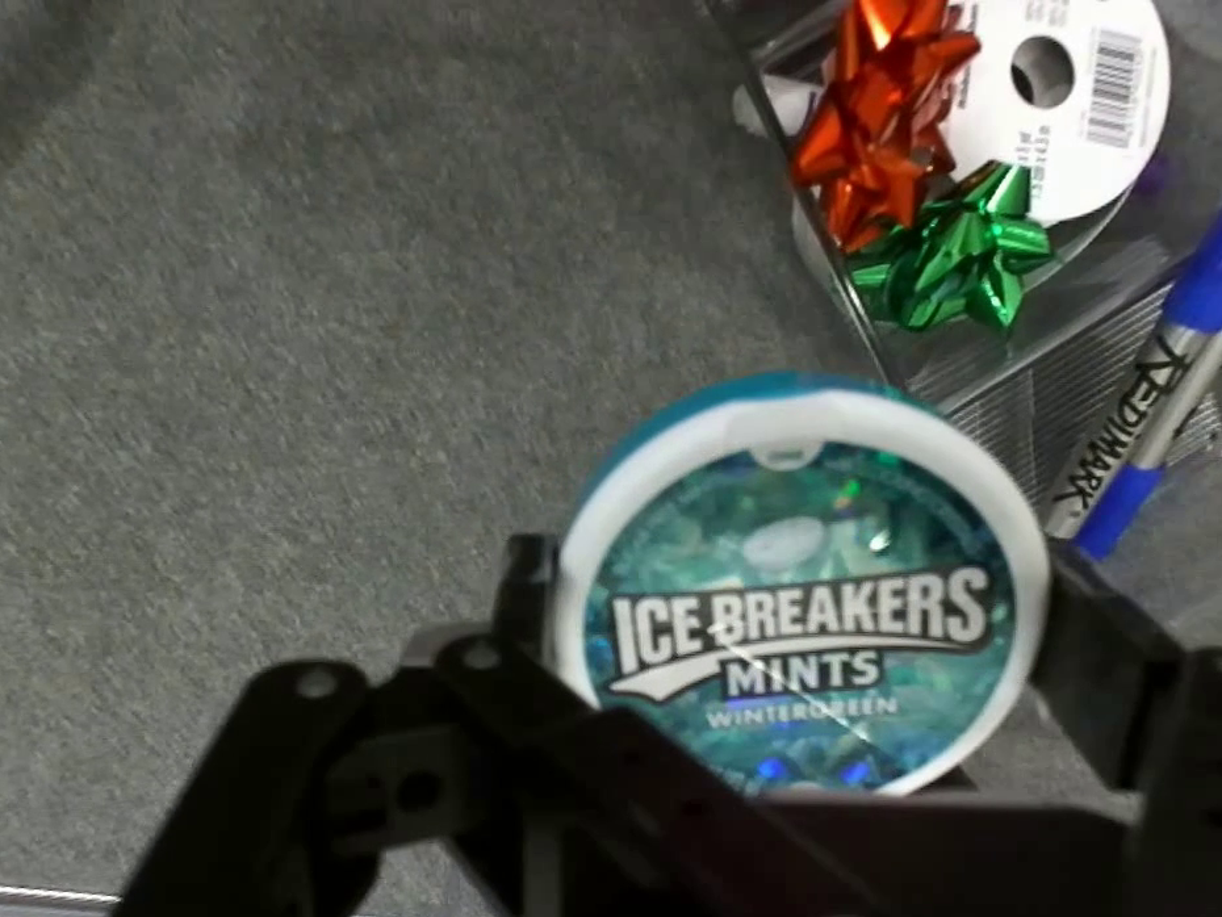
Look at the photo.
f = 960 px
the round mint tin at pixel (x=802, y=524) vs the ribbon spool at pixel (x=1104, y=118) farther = the ribbon spool
